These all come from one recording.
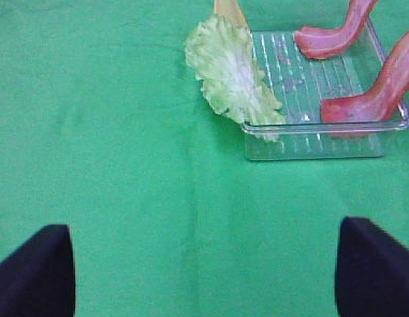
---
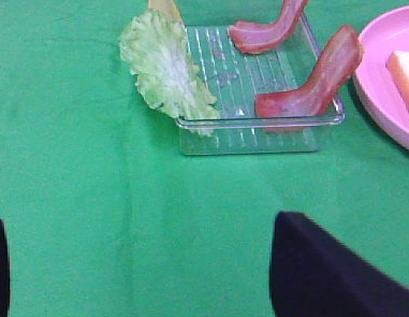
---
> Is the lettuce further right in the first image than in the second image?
Yes.
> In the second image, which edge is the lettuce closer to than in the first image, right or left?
Left.
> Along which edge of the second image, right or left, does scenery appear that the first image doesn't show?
Right.
